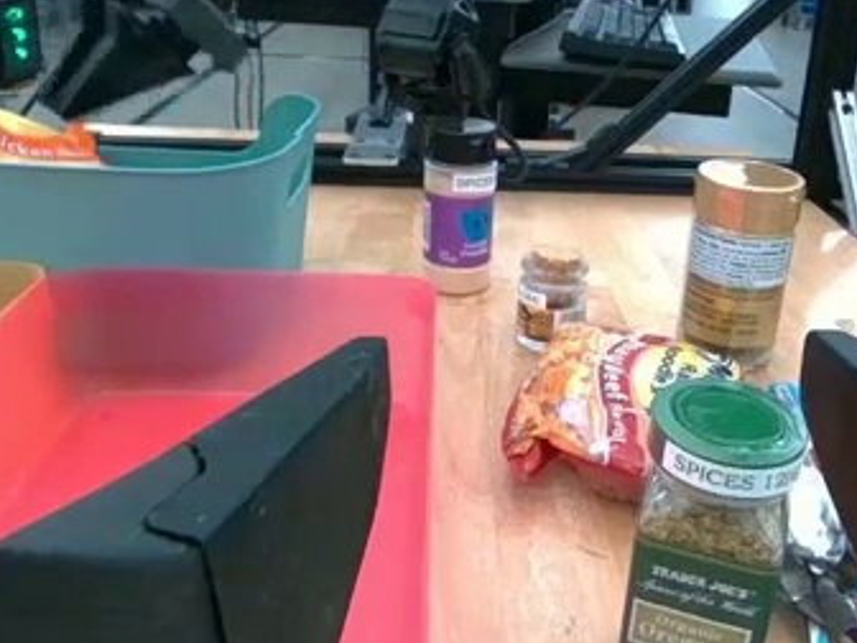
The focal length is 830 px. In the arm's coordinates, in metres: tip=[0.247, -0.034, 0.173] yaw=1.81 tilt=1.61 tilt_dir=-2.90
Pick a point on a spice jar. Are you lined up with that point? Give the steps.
Spice jar: at (725, 435)
Going straight down, the gripper lands: below the picture
Gap right in the picture ~ 0.051 m
Gap up in the picture ~ 0.094 m
Picture right, in the arm's axes = (cos(yaw), sin(yaw)) = (cos(1.81), sin(1.81)) = (-0.237, 0.972)
Picture up, in the arm's axes = (-sin(yaw), cos(yaw)) = (-0.972, -0.237)
Move = gap right * picture right + gap up * picture up = 0.051 * (-0.237, 0.972) + 0.094 * (-0.972, -0.237) = (-0.103, 0.027) m
Goal = tip + move = (0.247, -0.034) + (-0.103, 0.027) = (0.144, -0.007) m
Distance to move = sqrt((-0.103)**2 + 0.027**2) = 0.106 m
Lined up (within 0.02 m)? 0.106 >= 0.02, so no
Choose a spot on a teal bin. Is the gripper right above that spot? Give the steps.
Teal bin: at (182, 207)
Going straight down, the gripper lands: below the picture
Gap right in the picture ~ -0.164 m
Gap up in the picture ~ 0.273 m
Picture right, in the arm's axes = (cos(yaw), sin(yaw)) = (cos(1.81), sin(1.81)) = (-0.237, 0.972)
Picture up, in the arm's axes = (-sin(yaw), cos(yaw)) = (-0.972, -0.237)
Move = gap right * picture right + gap up * picture up = -0.164 * (-0.237, 0.972) + 0.273 * (-0.972, -0.237) = (-0.226, -0.224) m
Goal = tip + move = (0.247, -0.034) + (-0.226, -0.224) = (0.021, -0.258) m
Distance to move = sqrt((-0.226)**2 + (-0.224)**2) = 0.318 m
Lined up (within 0.02 m)? 0.318 >= 0.02, so no
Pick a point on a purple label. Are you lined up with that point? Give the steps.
Purple label: at (452, 215)
Going straight down, the gripper lands: below the picture
Gap right in the picture ~ -0.045 m
Gap up in the picture ~ 0.406 m
Picture right, in the arm's axes = (cos(yaw), sin(yaw)) = (cos(1.81), sin(1.81)) = (-0.237, 0.972)
Picture up, in the arm's axes = (-sin(yaw), cos(yaw)) = (-0.972, -0.237)
Move = gap right * picture right + gap up * picture up = -0.045 * (-0.237, 0.972) + 0.406 * (-0.972, -0.237) = (-0.384, -0.140) m
Goal = tip + move = (0.247, -0.034) + (-0.384, -0.140) = (-0.137, -0.174) m
Distance to move = sqrt((-0.384)**2 + (-0.140)**2) = 0.409 m
Lined up (within 0.02 m)? 0.409 >= 0.02, so no
